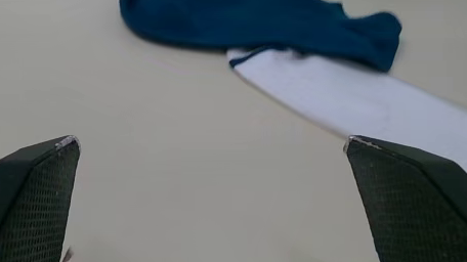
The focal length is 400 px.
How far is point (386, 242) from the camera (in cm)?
8.4
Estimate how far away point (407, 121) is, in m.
0.221
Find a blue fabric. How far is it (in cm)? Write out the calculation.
Position in the image: (282, 16)
Opposite edges: (120, 2), (399, 36)
Size in the image = sqrt((399 - 120)^2 + (36 - 2)^2) = 281 px
Real size ≈ 20.4 cm
Distance from the camera = focal length * real size / size in the image = 400 * 20.4 / 281 = 29.0 cm
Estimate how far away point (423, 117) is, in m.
0.224
